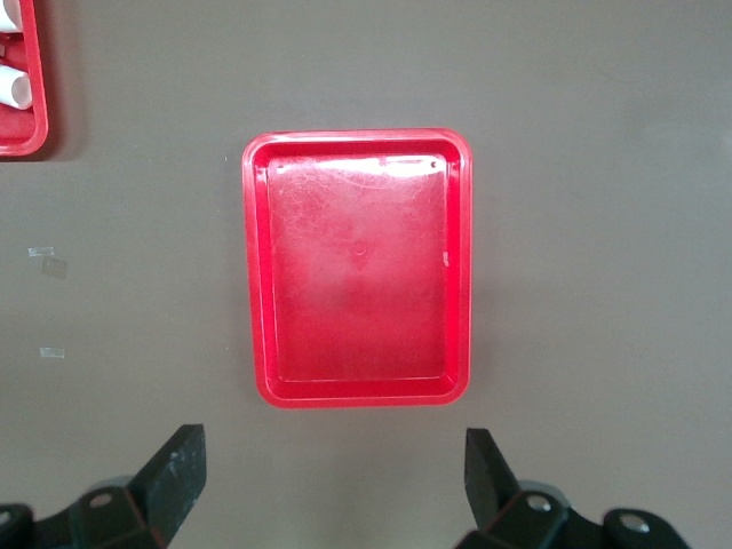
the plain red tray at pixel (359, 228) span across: 0.263 m
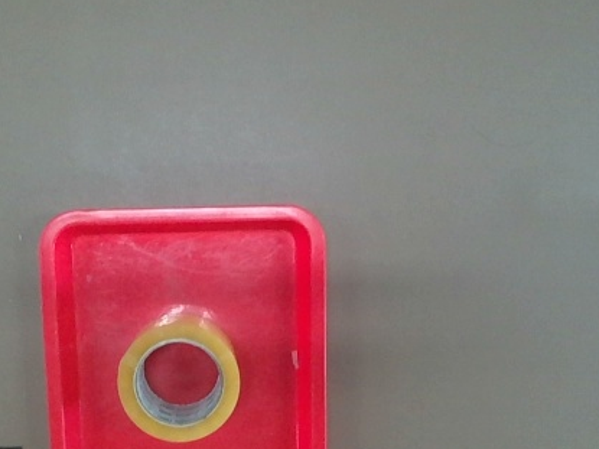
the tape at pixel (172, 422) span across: 0.111 m
